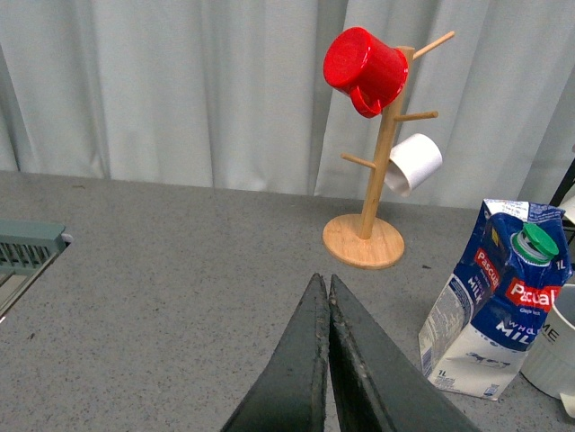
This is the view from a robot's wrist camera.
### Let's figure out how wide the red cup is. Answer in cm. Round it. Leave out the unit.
6

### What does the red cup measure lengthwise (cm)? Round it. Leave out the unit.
9

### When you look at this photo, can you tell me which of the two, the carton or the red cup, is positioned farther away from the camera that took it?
red cup

